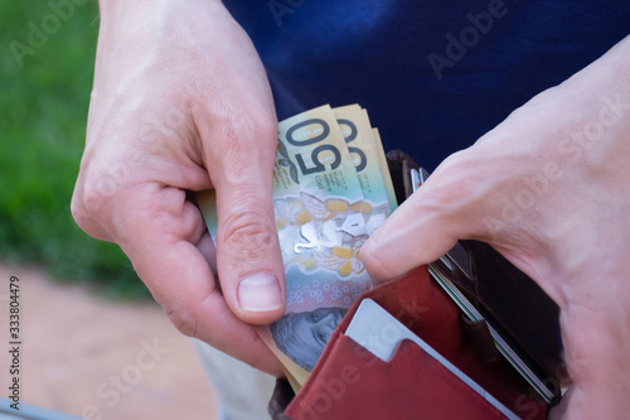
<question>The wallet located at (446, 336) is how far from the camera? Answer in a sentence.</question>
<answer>The camera is separated from the wallet located at (446, 336) by 360 mm.</answer>
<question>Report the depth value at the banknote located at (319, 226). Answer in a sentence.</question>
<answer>The depth of the banknote located at (319, 226) is 406 mm.</answer>
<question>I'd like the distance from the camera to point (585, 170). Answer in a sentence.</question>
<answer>Measured from the camera, point (585, 170) is 327 mm away.</answer>
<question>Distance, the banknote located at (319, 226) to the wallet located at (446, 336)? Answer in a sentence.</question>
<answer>The direct distance between the banknote located at (319, 226) and the wallet located at (446, 336) works out to 75 mm.</answer>
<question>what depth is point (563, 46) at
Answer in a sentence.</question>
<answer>Point (563, 46) appears at a camera distance of 404 mm.</answer>
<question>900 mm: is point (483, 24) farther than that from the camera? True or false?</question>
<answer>False.</answer>
